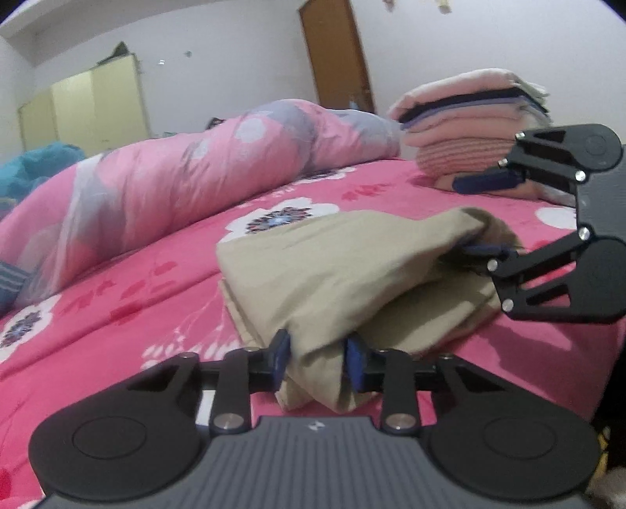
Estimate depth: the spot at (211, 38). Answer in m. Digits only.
1.965
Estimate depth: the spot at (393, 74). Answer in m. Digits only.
1.644
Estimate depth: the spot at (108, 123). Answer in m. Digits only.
1.592
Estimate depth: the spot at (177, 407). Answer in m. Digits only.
0.062
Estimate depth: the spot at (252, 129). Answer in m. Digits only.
0.746
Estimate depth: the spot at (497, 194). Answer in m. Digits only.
0.472
